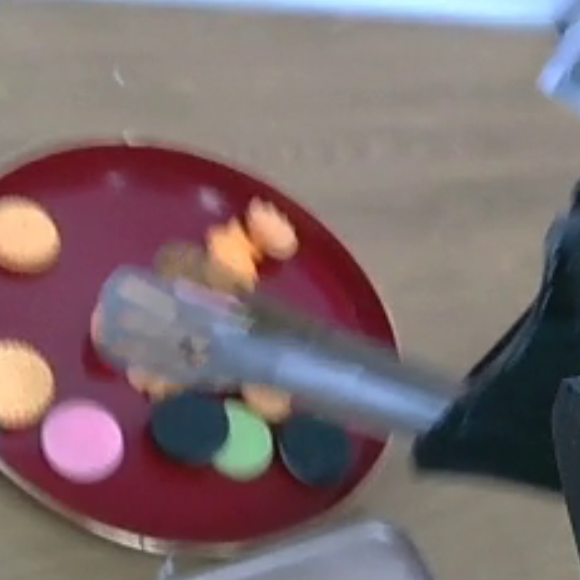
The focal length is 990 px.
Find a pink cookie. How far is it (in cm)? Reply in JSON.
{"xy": [84, 445], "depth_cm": 54.0}
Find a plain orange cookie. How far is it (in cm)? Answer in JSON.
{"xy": [268, 225], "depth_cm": 68.2}
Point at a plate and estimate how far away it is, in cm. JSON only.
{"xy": [117, 195], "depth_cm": 66.9}
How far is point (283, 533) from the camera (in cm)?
54.0
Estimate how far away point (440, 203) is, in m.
0.80
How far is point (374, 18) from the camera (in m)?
0.94
